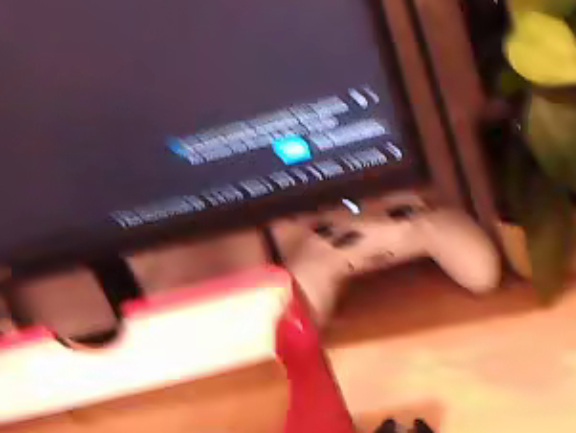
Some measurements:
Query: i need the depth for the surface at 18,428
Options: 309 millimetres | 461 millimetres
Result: 461 millimetres
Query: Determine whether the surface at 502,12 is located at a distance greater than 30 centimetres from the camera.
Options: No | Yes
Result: Yes
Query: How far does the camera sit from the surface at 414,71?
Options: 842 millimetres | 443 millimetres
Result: 443 millimetres
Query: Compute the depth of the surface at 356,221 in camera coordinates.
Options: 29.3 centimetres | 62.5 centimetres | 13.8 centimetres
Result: 62.5 centimetres
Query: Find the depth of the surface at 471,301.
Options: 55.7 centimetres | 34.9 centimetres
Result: 55.7 centimetres
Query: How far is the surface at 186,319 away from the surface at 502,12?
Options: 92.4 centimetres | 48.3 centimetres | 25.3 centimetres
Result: 25.3 centimetres
